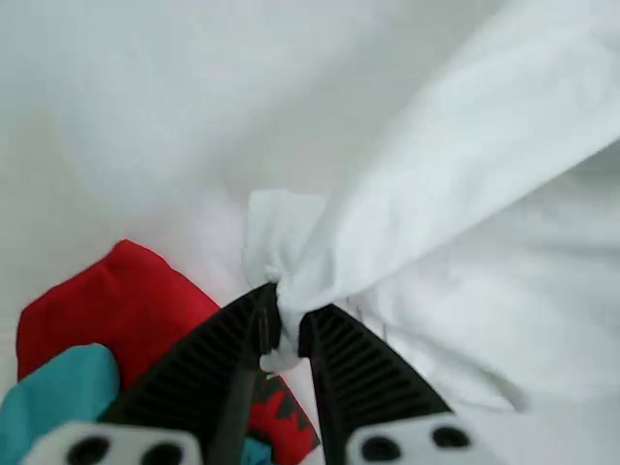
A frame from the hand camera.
[INFO] less depth (the surface at (x=179, y=175) vs the surface at (x=241, y=385)): the surface at (x=241, y=385)
[INFO] est. distance the surface at (x=131, y=135) to the surface at (x=200, y=174): 3.9 cm
[INFO] depth reading for the surface at (x=93, y=437): 7.2 cm
[INFO] depth to the surface at (x=182, y=116): 21.5 cm
